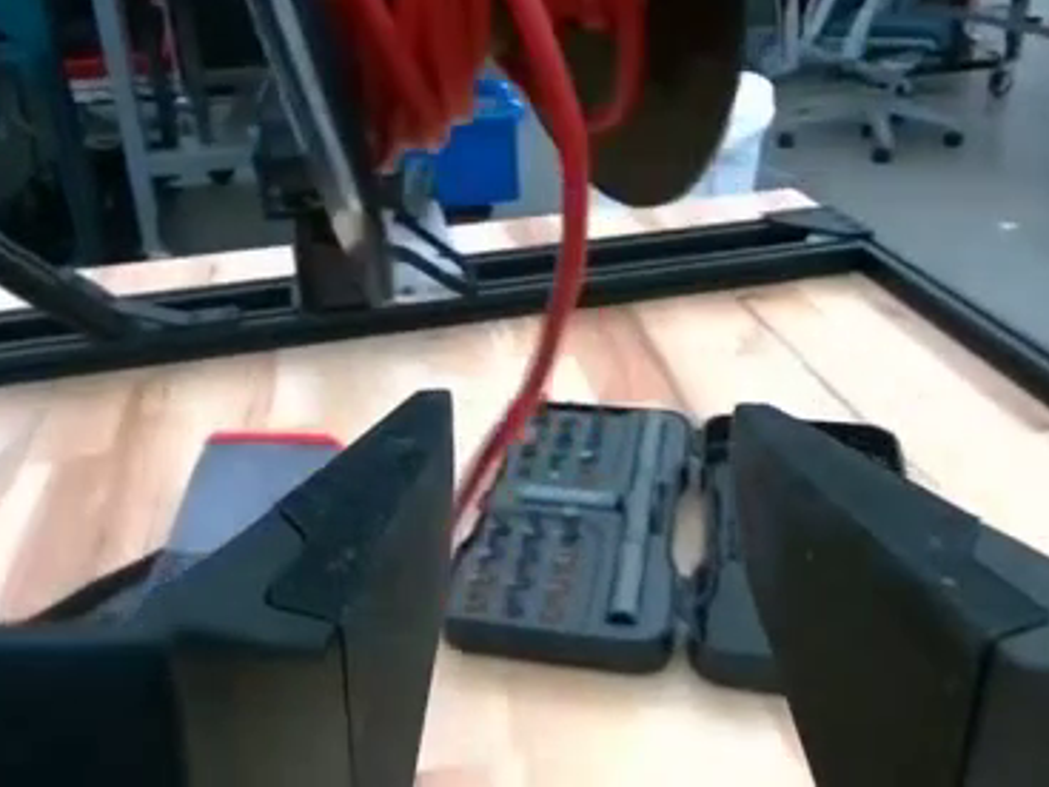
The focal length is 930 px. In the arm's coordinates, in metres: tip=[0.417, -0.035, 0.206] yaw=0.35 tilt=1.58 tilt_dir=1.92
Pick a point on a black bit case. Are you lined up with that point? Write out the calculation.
Black bit case: at (580, 514)
Going straight down, the gripper lands: below the image
Error right in the image ≈ 0.005 m
Error up in the image ≈ 0.241 m
Image right, in the arm's axes = (cos(yaw), sin(yaw)) = (cos(0.35), sin(0.35)) = (0.939, 0.343)
Image up, in the arm's axes = (-sin(yaw), cos(yaw)) = (-0.343, 0.939)
Move = error right * image right + error up * image up = 0.005 * (0.939, 0.343) + 0.241 * (-0.343, 0.939) = (-0.078, 0.228) m
New position = tip + move = (0.417, -0.035) + (-0.078, 0.228) = (0.339, 0.193) m
Length of the move = sqrt((-0.078)^2 + 0.228^2) = 0.241 m
Lined up (within 0.02 m)? 0.241 >= 0.02, so no
